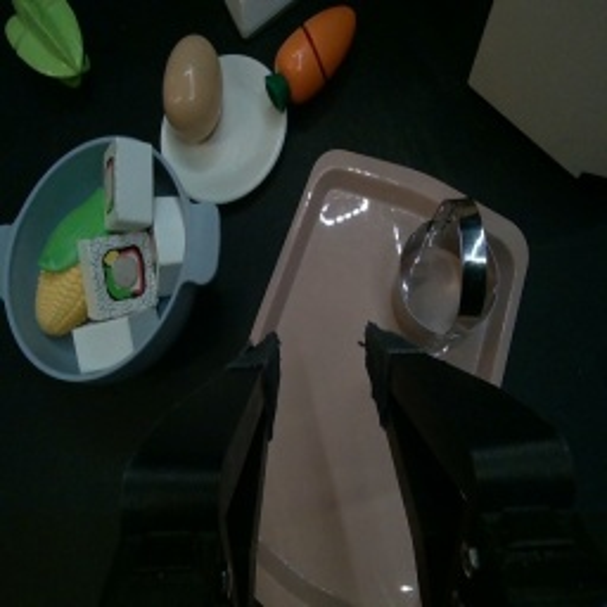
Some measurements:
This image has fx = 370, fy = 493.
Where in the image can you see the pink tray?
<333, 238>
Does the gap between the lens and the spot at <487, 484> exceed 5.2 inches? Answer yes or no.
No
